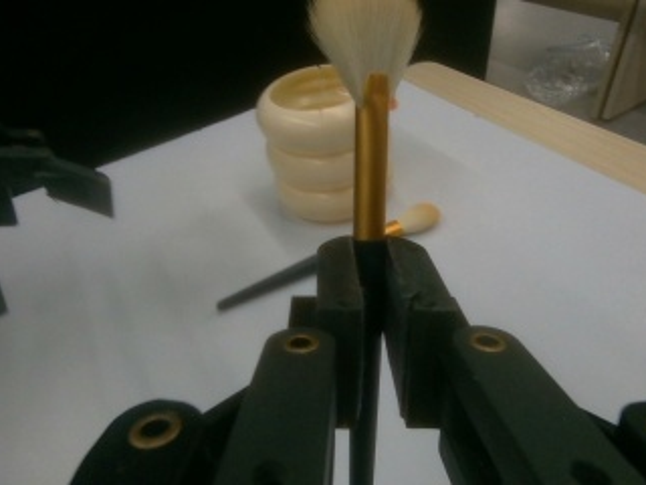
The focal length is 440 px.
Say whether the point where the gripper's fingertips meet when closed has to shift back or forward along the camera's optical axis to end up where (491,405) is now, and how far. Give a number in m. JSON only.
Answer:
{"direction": "back", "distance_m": 0.058}

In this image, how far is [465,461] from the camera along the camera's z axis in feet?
0.209

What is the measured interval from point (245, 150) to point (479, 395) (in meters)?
0.440

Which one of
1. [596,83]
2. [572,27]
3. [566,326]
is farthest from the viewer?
[572,27]

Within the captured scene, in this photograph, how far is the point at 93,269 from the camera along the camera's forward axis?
1.193ft

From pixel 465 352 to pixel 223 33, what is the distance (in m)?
0.800

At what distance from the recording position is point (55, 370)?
0.296 meters

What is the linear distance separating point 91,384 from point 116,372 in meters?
0.016

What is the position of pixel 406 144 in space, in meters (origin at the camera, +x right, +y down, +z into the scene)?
(0.083, -0.097, 0.435)

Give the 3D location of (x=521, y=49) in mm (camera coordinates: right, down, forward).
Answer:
(932, -904, 2036)

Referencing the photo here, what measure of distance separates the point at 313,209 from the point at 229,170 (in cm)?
13.2

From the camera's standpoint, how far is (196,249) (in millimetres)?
366

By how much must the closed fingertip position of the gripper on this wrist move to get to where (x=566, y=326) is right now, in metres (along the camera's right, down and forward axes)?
(0.140, 0.045, 0.154)

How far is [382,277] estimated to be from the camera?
3.49 inches

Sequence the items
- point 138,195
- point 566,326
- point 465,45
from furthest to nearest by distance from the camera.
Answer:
1. point 465,45
2. point 138,195
3. point 566,326

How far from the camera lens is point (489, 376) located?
5.9 cm

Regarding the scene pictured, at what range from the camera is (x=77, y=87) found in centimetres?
66.8

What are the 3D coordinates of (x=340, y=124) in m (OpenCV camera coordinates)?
(0.012, -0.081, 0.302)

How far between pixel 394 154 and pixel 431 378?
1.214ft

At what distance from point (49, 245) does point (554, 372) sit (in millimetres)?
412

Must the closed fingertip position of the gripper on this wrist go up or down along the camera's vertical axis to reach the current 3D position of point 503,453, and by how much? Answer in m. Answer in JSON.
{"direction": "down", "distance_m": 0.018}

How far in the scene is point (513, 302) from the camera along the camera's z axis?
0.285m

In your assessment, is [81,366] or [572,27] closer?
[81,366]

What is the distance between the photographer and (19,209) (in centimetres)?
44.7

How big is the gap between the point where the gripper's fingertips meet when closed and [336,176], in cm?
22.5

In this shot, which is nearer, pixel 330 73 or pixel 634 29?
pixel 330 73

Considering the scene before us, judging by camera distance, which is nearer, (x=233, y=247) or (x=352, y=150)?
(x=352, y=150)
